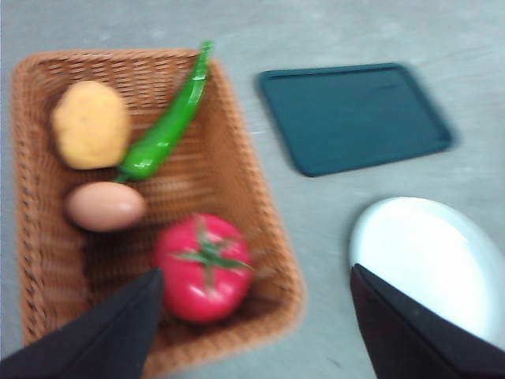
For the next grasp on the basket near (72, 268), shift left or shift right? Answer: left
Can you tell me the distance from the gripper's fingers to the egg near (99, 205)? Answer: about 0.219 metres
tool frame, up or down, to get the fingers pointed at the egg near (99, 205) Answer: down
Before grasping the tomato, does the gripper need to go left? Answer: yes
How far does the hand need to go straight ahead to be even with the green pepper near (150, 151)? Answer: about 0.226 metres
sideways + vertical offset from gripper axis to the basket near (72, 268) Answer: 0.152 metres left and 0.092 metres down
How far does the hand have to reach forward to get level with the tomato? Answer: about 0.132 metres
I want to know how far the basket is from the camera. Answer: about 0.294 metres
